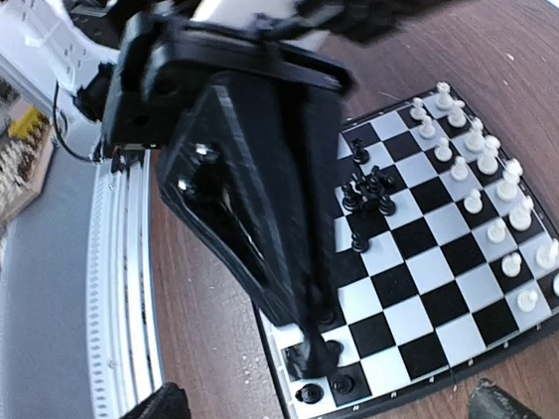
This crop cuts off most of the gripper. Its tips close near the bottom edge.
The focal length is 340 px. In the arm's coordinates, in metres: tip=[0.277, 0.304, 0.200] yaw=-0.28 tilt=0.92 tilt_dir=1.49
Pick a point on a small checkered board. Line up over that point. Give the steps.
Small checkered board: at (428, 316)
Going straight down, the gripper lands at: (382, 392)
Gap right in the picture ~ 0.040 m
Gap up in the picture ~ 0.058 m
Picture right, in the arm's axes = (cos(yaw), sin(yaw)) = (cos(-0.28), sin(-0.28)) = (0.961, -0.276)
Picture up, in the arm's axes = (-sin(yaw), cos(yaw)) = (0.276, 0.961)
Move = gap right * picture right + gap up * picture up = 0.040 * (0.961, -0.276) + 0.058 * (0.276, 0.961) = (0.054, 0.045) m
Target = tip + move = (0.277, 0.304) + (0.054, 0.045) = (0.331, 0.349) m
Distance to move = sqrt(0.054**2 + 0.045**2) = 0.070 m
Lined up before the move (within 0.02 m)? 0.070 >= 0.02, so no
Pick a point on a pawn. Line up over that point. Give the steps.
Pawn: at (443, 153)
Going straight down, the gripper lands at: (382, 392)
Gap right in the picture ~ 0.077 m
Gap up in the picture ~ 0.205 m
Picture right, in the arm's axes = (cos(yaw), sin(yaw)) = (cos(-0.28), sin(-0.28)) = (0.961, -0.276)
Picture up, in the arm's axes = (-sin(yaw), cos(yaw)) = (0.276, 0.961)
Move = gap right * picture right + gap up * picture up = 0.077 * (0.961, -0.276) + 0.205 * (0.276, 0.961) = (0.131, 0.176) m
Target = tip + move = (0.277, 0.304) + (0.131, 0.176) = (0.408, 0.480) m
Distance to move = sqrt(0.131**2 + 0.176**2) = 0.219 m
Lined up before the move (within 0.02 m)? 0.219 >= 0.02, so no
